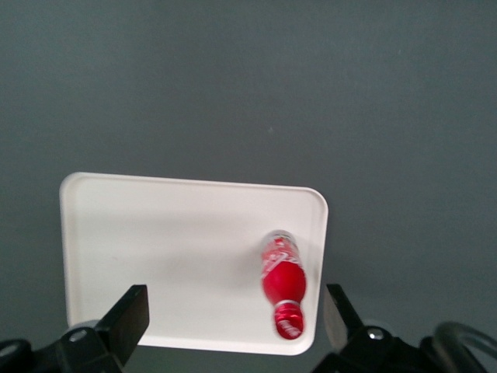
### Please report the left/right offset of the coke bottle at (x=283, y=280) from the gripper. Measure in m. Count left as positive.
-0.040

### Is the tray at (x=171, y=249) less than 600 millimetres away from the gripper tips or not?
Yes

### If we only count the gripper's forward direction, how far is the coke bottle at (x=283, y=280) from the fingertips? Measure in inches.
5.3

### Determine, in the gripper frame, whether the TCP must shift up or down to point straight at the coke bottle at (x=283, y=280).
down

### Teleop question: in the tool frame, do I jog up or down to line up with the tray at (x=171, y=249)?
down

